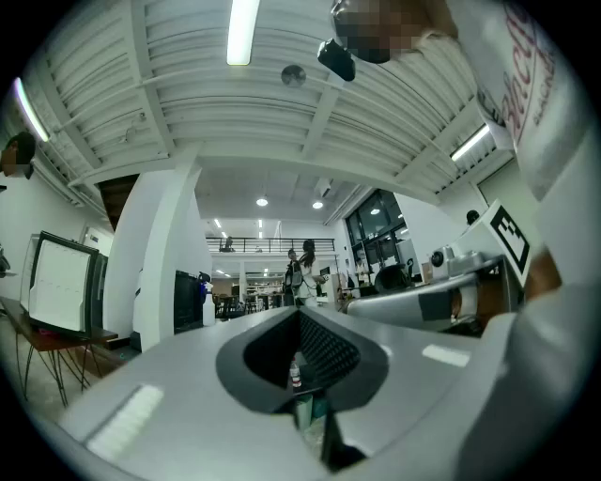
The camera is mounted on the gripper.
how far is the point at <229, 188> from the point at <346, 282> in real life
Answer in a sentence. It comes to 21.1 feet.
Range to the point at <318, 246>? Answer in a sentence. Its depth is about 22.4 feet.
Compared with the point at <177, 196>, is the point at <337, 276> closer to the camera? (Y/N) N
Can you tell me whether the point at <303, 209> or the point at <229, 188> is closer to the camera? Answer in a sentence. The point at <229, 188> sits closer.
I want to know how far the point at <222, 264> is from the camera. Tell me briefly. Approximately 18.5 feet.
